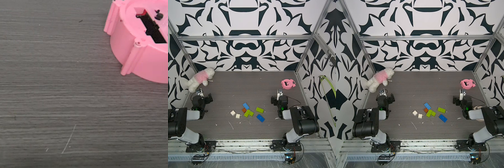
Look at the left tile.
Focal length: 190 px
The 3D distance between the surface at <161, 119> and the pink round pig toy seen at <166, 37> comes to 7.5 centimeters.
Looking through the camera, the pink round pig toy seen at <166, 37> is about 19.9 centimeters away.
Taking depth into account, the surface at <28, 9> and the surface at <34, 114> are 15.5 centimeters apart.
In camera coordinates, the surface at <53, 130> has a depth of 16.0 centimeters.
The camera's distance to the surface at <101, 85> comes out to 19.9 centimeters.
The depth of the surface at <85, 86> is 19.5 centimeters.
